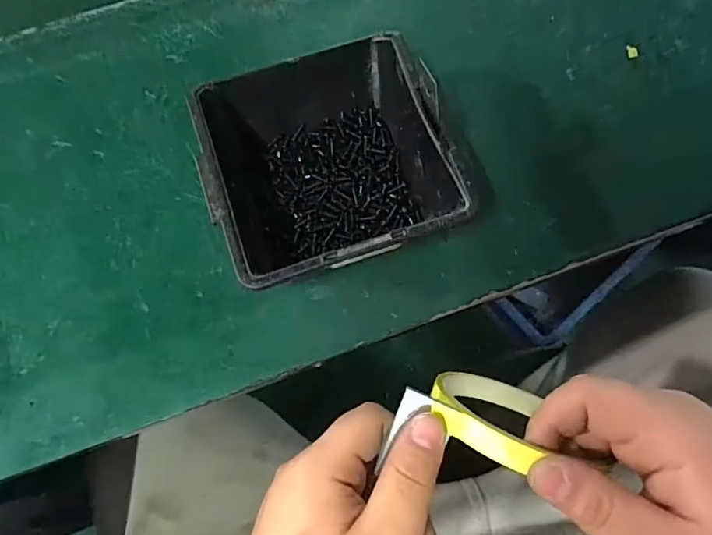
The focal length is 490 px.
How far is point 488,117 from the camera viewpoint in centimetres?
32.2

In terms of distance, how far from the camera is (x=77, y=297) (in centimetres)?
28.5

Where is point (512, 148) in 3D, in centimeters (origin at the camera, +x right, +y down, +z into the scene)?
(10.0, -7.6, 31.6)

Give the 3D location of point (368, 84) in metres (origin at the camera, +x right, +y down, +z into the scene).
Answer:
(0.007, -0.111, 0.300)

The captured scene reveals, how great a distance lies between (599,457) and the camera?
0.689 feet

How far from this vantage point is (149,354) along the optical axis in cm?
27.6

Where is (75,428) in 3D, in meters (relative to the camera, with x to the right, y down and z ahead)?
(-0.151, 0.087, 0.265)

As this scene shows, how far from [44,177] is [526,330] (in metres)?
0.790

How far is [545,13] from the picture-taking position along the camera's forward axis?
0.347 metres

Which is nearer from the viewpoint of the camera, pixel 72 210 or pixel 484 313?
pixel 72 210

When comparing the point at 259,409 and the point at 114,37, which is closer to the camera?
the point at 114,37

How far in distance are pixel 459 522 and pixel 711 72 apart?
0.356 m

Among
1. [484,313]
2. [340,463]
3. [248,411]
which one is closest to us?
[340,463]

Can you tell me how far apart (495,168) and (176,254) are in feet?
0.666

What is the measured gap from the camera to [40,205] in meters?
0.301

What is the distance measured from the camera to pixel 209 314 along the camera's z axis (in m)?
0.283

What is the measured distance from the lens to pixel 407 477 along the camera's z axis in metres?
0.200

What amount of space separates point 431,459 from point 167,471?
0.926 feet

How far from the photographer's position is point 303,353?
27.6cm

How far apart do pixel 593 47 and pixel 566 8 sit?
3.6 centimetres

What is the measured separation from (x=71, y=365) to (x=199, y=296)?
7.9cm

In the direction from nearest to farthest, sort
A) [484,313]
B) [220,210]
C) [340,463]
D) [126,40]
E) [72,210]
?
[340,463] < [220,210] < [72,210] < [126,40] < [484,313]

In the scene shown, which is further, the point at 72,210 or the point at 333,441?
the point at 72,210
